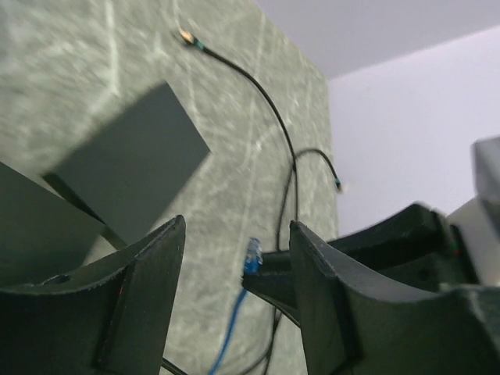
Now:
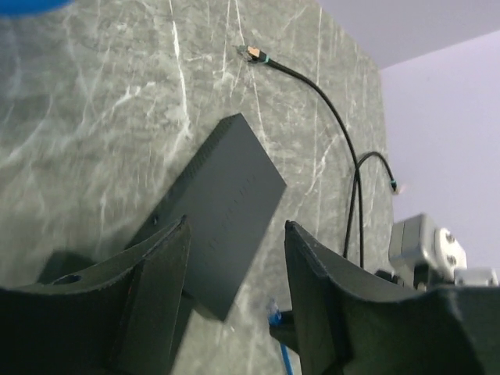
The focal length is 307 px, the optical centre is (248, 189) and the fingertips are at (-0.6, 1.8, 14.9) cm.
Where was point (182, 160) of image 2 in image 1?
[108, 113]
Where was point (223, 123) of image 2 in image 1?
[151, 90]
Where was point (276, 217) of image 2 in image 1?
[202, 182]
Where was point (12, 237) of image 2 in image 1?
out of view
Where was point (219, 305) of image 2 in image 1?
[131, 234]
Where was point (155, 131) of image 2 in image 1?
[82, 83]
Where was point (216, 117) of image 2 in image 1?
[145, 84]
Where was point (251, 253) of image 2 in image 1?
[167, 201]
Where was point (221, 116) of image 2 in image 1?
[150, 85]
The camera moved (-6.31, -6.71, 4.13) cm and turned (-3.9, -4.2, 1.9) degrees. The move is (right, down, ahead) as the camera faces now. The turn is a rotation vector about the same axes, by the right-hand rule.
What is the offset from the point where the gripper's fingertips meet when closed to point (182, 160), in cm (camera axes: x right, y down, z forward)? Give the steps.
Match in image 1: (108, 113)
Lens distortion: small
Without the rotation = (108, 113) rotated by (3.9, 4.2, -1.9) degrees = (129, 97)
Disparity in y = 97 - 160 = -63 px
Pixels from centre = 97 - 189 = -92 px
Depth = (focal length * move down - pixels from centre * move ahead) / disparity = (307 * (-6.71) - (-92) * 4.13) / (-63) = (-2059.97 - (-379.96)) / (-63) = -1680.01 / (-63) = 26.7 cm
Right of the camera = (x - centre x) * depth / focal length = (182 - 248) * 26.7 / 307 = -5.7 cm
Down from the camera = (y - centre y) * depth / focal length = (160 - 189) * 26.7 / 307 = -2.5 cm
Offset = (right, down, depth) - fingertips = (-5.7, -2.5, 26.7) - (-0.6, 1.8, 14.9) = (-5.1, -4.3, 11.8) cm
Would the fingertips close on that exact spot? no
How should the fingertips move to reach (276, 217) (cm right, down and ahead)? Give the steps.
Match in image 1: (202, 182)
Lens distortion: small
Without the rotation = (202, 182) rotated by (3.9, 4.2, -1.9) degrees = (224, 162)
Disparity in y = 162 - 217 = -55 px
Pixels from centre = 162 - 189 = -27 px
Depth = (focal length * move down - pixels from centre * move ahead) / disparity = (307 * (-6.71) - (-27) * 4.13) / (-55) = (-2059.97 - (-111.51)) / (-55) = -1948.46 / (-55) = 35.4 cm
Right of the camera = (x - centre x) * depth / focal length = (276 - 248) * 35.4 / 307 = 3.2 cm
Down from the camera = (y - centre y) * depth / focal length = (217 - 189) * 35.4 / 307 = 3.2 cm
Offset = (right, down, depth) - fingertips = (3.2, 3.2, 35.4) - (-0.6, 1.8, 14.9) = (3.8, 1.4, 20.5) cm
Would the fingertips close on that exact spot? no
